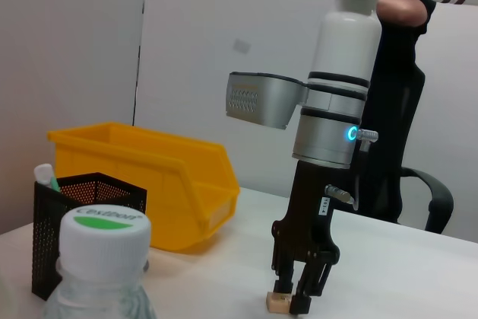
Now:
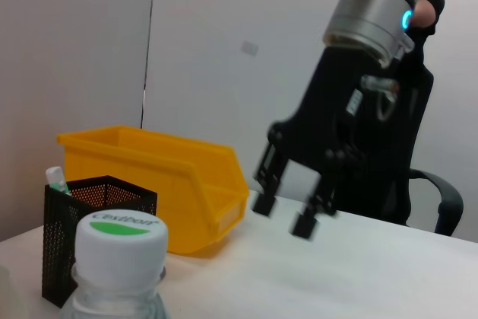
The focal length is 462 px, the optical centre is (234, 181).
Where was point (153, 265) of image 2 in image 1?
[136, 258]
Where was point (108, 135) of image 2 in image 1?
[99, 132]
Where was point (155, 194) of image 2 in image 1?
[144, 191]
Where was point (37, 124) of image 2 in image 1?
[28, 121]
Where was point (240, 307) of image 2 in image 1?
[229, 302]
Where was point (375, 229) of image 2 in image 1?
[364, 226]
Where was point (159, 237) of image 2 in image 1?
[142, 231]
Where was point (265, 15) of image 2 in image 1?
[257, 13]
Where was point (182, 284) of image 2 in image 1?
[172, 280]
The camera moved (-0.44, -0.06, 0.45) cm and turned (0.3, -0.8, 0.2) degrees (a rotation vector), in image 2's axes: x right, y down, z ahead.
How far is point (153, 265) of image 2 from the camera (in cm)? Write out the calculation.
Same point in image 1: (136, 258)
Lens distortion: small
Corrected for the turn = (136, 258) rotated by (-0.3, 0.8, -0.2) degrees = (143, 261)
Disparity in x = 143 - 153 = -10 px
Pixels from centre = 143 - 234 = -91 px
Depth = (focal length * move right - pixels from centre * move ahead) / disparity = (462 * (-0.44) - (-91) * 0.45) / (-10) = (-203.28 - (-40.95)) / (-10) = -162.33 / (-10) = 16.2 cm
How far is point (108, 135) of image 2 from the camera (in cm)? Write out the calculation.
Same point in image 1: (99, 132)
Lens distortion: small
Corrected for the turn = (99, 132) rotated by (-0.3, 0.8, -0.2) degrees = (106, 135)
Disparity in x = 106 - 108 = -2 px, too small to triangulate
Depth ~ 64.8 cm
